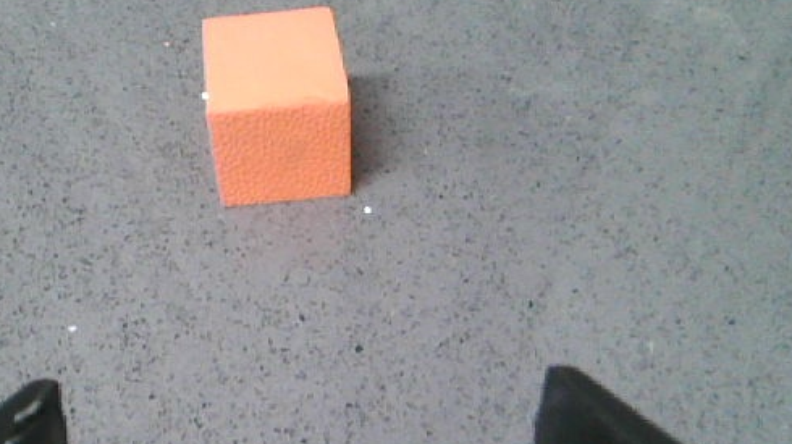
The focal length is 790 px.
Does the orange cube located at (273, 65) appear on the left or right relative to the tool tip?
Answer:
Left.
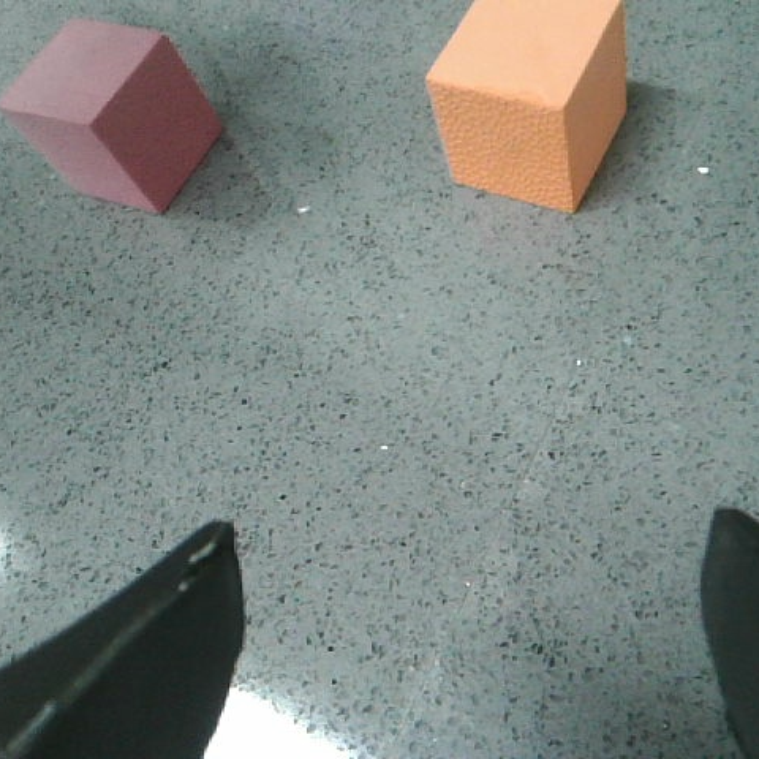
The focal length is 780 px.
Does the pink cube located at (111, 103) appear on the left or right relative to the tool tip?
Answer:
Left.
